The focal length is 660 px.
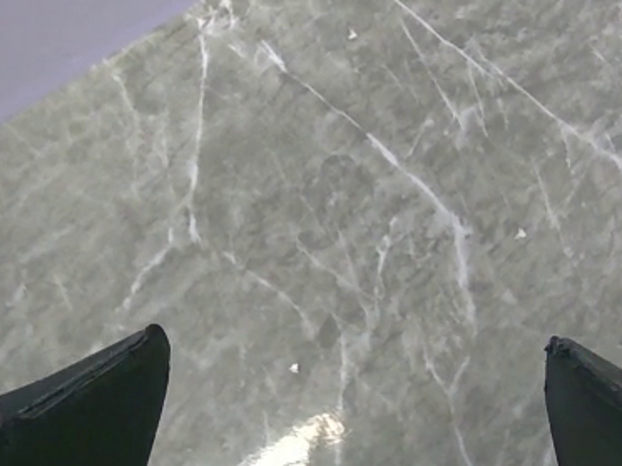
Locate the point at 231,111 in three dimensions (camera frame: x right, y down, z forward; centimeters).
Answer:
(-5.6, -8.8, 48.9)

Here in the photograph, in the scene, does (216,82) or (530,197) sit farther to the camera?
(216,82)

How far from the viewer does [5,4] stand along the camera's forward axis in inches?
17.19

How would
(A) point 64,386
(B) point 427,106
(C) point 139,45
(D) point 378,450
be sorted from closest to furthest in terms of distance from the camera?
1. (A) point 64,386
2. (D) point 378,450
3. (B) point 427,106
4. (C) point 139,45

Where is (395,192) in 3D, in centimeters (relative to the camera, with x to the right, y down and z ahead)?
(6.0, -2.8, 45.8)

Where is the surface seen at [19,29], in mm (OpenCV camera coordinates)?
(-189, -133, 456)

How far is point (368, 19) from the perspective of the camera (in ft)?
1.655

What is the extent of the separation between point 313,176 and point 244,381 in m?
0.149

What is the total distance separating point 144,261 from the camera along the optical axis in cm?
45.8

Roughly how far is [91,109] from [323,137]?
171 millimetres

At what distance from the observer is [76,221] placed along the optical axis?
0.472 metres

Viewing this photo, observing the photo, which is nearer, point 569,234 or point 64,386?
point 64,386

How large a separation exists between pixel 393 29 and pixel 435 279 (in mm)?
197

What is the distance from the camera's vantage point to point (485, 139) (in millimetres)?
466

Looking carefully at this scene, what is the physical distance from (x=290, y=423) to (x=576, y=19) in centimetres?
36.6

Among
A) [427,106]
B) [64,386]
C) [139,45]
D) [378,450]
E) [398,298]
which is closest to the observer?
[64,386]

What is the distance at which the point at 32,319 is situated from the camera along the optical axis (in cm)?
45.1

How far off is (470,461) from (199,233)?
0.236 meters

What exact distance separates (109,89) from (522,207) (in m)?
0.311

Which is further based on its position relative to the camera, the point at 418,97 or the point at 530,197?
the point at 418,97

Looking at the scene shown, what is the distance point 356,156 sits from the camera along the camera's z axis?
1.541 feet

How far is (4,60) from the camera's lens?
47.1 centimetres

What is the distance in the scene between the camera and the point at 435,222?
449 mm
